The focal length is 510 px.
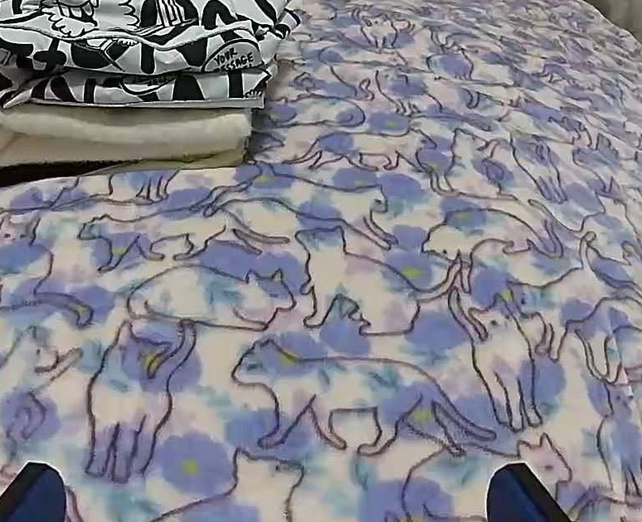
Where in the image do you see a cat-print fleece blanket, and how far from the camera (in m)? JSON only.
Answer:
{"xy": [317, 302], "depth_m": 0.363}

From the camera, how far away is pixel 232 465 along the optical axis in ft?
0.874

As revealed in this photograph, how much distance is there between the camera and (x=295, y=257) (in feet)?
1.290

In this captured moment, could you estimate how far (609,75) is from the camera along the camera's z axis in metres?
0.790

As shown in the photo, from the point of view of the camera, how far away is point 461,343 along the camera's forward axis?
347 millimetres

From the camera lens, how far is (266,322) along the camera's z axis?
34.4 centimetres

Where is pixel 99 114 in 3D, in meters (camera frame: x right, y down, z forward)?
(-0.194, -0.137, 0.418)

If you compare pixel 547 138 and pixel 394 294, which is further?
pixel 547 138

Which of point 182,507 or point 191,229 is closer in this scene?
point 182,507

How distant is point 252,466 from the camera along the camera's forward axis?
267 mm

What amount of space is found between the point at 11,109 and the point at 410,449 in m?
0.428

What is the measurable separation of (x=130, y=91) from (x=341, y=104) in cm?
25.4

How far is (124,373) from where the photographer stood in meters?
0.304

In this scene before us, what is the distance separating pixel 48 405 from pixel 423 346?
25.1 cm

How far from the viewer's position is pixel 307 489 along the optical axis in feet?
0.847

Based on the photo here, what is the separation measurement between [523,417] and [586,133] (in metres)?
0.485

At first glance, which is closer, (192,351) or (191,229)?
(192,351)

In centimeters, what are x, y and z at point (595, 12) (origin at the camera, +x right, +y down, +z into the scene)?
(71.0, -65.5, 106.9)
